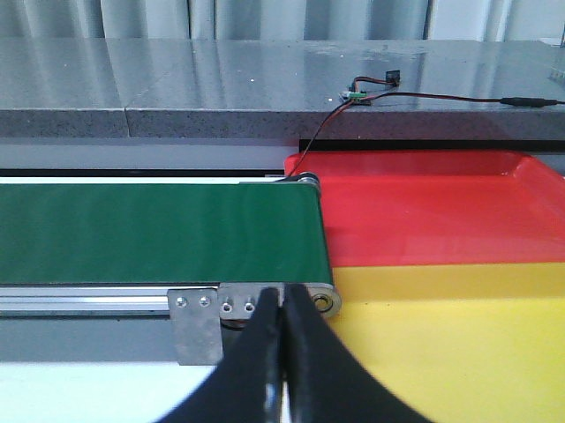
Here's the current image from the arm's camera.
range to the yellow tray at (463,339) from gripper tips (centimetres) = 26.6
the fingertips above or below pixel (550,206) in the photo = below
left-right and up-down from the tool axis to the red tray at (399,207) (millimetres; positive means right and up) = [+135, -116]
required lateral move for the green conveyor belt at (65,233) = left
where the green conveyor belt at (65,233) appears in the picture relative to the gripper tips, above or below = above
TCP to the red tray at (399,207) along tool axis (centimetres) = 38.1
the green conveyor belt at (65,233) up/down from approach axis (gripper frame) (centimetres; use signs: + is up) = -7.2
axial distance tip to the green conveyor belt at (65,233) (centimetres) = 21.2
